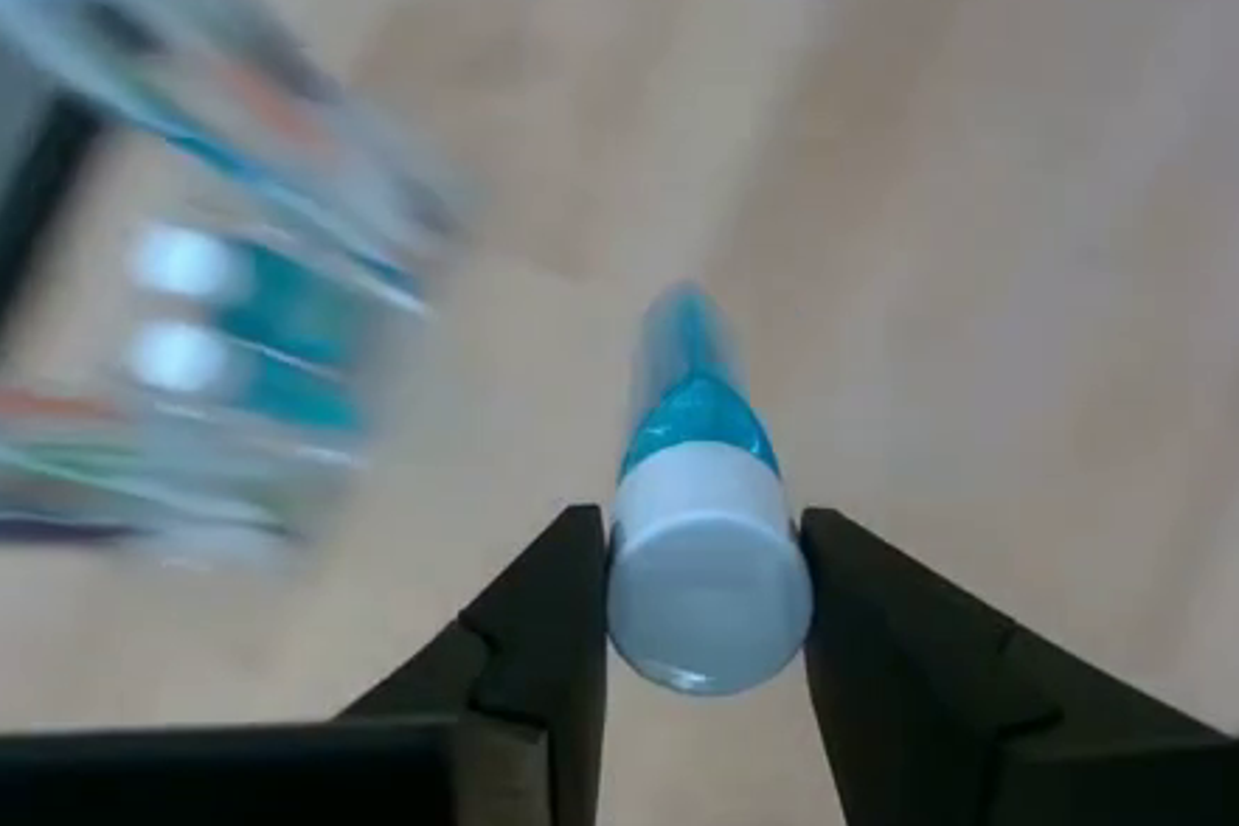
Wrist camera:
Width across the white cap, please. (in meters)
0.020 metres
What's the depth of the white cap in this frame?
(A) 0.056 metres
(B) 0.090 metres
B
